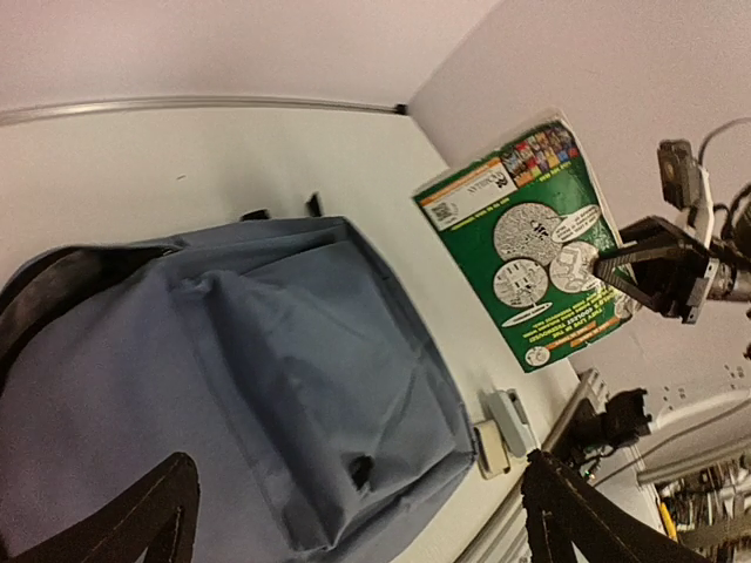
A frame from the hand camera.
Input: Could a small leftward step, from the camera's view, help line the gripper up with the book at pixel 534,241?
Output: No
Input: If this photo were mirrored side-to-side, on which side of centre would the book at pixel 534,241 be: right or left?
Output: Left
